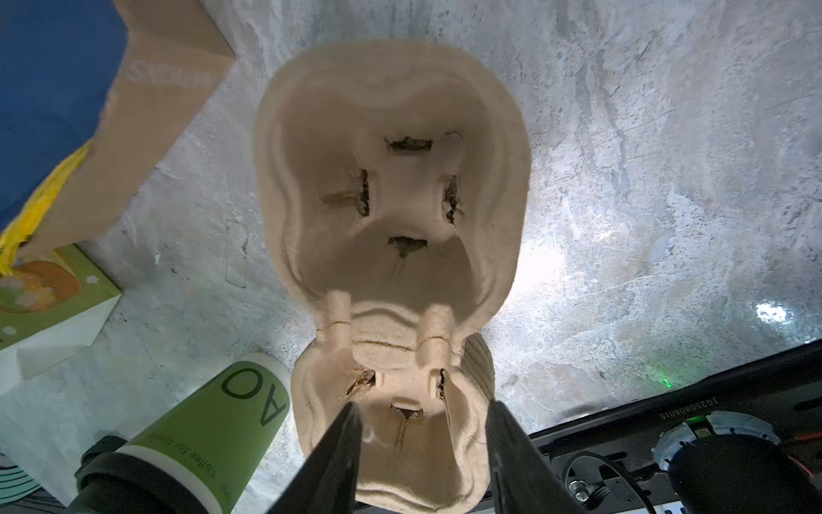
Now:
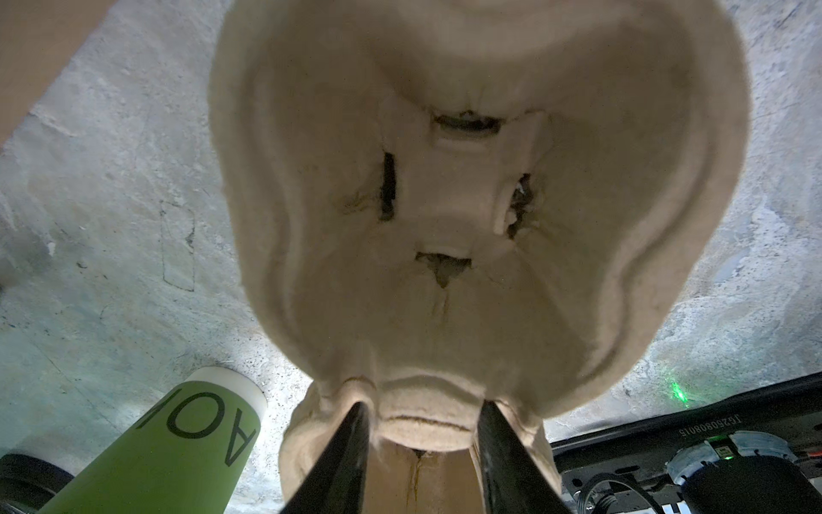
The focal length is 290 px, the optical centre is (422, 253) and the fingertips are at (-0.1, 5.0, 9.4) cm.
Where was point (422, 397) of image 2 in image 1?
[377, 322]
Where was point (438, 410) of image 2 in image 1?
[389, 334]
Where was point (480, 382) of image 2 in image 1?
[416, 312]
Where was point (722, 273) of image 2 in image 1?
[657, 253]
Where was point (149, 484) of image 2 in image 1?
[207, 423]
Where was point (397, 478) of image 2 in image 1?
[388, 432]
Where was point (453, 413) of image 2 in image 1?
[399, 335]
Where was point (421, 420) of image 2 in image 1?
[380, 343]
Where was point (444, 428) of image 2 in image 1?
[396, 350]
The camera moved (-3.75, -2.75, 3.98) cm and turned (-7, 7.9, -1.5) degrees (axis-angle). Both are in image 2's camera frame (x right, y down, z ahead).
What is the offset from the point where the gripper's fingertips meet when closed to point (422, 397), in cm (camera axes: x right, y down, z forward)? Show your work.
In image 1: (377, 322)
Lens distortion: small
With the camera's turn undone = (377, 322) rotated by (7, -7.9, 1.5) degrees = (335, 285)
Disparity in y = 285 - 397 = -112 px
Pixels from centre = 285 - 253 = 32 px
Depth = (focal length * move down - pixels from centre * move ahead) / disparity = (290 * (-2.75) - 32 * 3.98) / (-112) = (-797.5 - 127.36) / (-112) = -924.86 / (-112) = 8.3 cm
Right of the camera: about 0.0 cm
Down from the camera: about 3.8 cm
From the fingertips = (right, down, depth) - fingertips = (0.0, 3.8, 8.3) - (-0.1, 5.0, 9.4) = (0.1, -1.2, -1.1) cm
Between the fingers? maybe
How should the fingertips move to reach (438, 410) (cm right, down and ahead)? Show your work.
In image 1: (389, 334)
Lens distortion: small
With the camera's turn undone = (389, 334) rotated by (7, -7.9, 1.5) degrees = (347, 297)
Disparity in y = 297 - 410 = -113 px
Pixels from centre = 297 - 253 = 44 px
Depth = (focal length * move down - pixels from centre * move ahead) / disparity = (290 * (-2.75) - 44 * 3.98) / (-113) = (-797.5 - 175.12) / (-113) = -972.62 / (-113) = 8.6 cm
Right of the camera: about 0.4 cm
Down from the camera: about 4.4 cm
From the fingertips = (right, down, depth) - fingertips = (0.4, 4.4, 8.6) - (-0.1, 5.0, 9.4) = (0.5, -0.6, -0.8) cm
Between the fingers? yes
